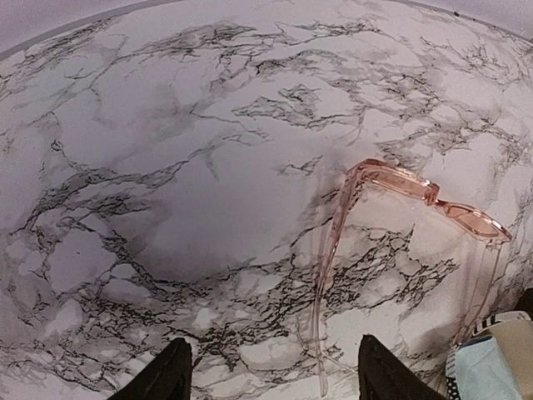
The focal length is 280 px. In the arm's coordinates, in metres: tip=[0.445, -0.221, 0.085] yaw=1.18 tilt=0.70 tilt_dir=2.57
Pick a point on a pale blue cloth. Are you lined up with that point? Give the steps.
Pale blue cloth: at (484, 375)
Going straight down, the gripper lands at: (256, 321)
Offset right in the image ≈ 0.199 m
Offset up in the image ≈ -0.077 m
Image right, in the arm's axes = (cos(yaw), sin(yaw)) = (cos(1.18), sin(1.18)) = (0.381, 0.925)
Image up, in the arm's axes = (-sin(yaw), cos(yaw)) = (-0.925, 0.381)
Move = offset right × image right + offset up × image up = 0.199 × (0.381, 0.925) + (-0.077) × (-0.925, 0.381) = (0.147, 0.155) m
New position = tip + move = (0.445, -0.221) + (0.147, 0.155) = (0.592, -0.066) m
Distance to move = √(0.147² + 0.155²) = 0.214 m
Lined up (within 0.02 m)? 0.214 ≥ 0.02, so no
